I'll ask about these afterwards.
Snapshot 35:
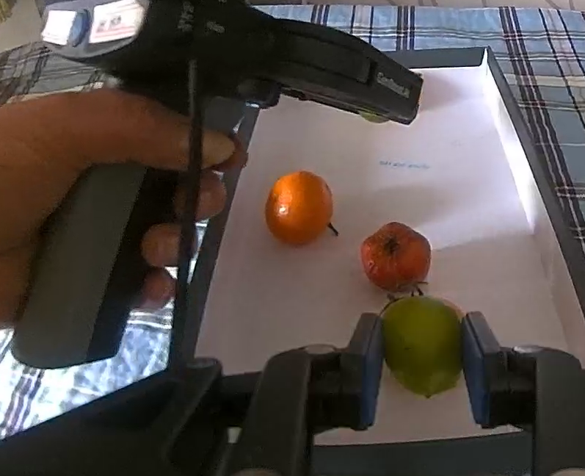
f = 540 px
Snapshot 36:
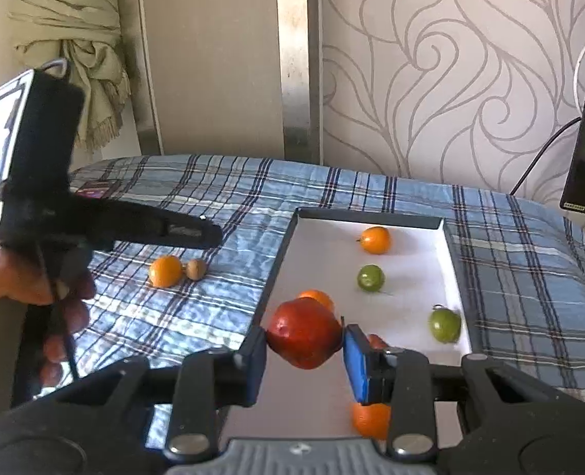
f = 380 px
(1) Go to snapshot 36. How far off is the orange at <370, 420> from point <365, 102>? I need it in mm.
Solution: 556
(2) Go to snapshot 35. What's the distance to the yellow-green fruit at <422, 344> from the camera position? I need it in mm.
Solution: 127
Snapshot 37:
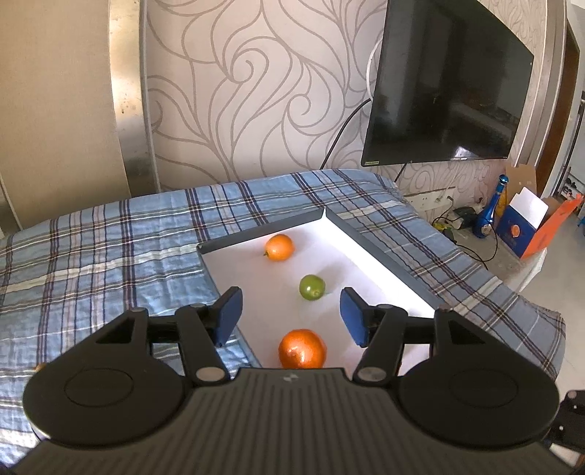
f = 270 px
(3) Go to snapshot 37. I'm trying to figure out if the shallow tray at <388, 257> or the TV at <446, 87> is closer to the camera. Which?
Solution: shallow tray
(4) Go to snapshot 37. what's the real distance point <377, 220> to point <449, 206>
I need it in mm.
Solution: 863
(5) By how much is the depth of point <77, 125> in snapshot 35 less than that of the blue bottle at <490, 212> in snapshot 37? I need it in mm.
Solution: 812
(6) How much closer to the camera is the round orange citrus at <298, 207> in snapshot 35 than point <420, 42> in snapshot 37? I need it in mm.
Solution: 172
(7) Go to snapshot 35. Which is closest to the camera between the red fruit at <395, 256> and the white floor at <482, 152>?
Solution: red fruit
